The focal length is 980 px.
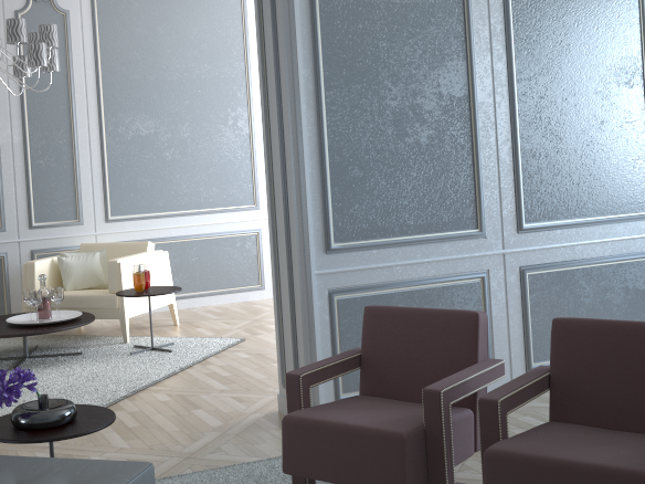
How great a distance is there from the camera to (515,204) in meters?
4.70

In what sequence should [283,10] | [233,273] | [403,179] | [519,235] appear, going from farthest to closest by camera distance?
[233,273] > [519,235] > [403,179] > [283,10]

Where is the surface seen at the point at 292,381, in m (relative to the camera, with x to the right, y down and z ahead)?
(-0.10, 0.46, 3.25)

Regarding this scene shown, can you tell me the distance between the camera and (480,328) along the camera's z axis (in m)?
3.30

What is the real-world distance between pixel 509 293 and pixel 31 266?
11.4 ft

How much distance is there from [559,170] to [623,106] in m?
0.50

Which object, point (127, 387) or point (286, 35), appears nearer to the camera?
point (286, 35)

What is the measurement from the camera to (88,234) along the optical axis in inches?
293

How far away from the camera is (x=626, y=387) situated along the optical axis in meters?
2.97

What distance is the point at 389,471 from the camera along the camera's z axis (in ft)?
9.61

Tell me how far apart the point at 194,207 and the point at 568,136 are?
3.74m

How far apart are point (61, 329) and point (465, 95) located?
9.13 feet

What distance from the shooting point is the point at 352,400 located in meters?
3.36

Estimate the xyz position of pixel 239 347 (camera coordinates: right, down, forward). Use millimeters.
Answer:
(-522, 655, 6146)

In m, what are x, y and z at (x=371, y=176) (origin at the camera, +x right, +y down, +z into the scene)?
(0.22, -0.29, 4.37)

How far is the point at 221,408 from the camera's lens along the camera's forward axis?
4.70m

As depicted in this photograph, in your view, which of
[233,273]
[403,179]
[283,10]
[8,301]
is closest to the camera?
[283,10]

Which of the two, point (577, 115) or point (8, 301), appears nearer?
point (577, 115)

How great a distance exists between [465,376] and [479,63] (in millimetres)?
1951

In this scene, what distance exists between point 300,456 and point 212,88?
5153 mm

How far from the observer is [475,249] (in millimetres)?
4623

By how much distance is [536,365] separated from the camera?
480 centimetres

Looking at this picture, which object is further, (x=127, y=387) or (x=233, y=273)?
(x=233, y=273)
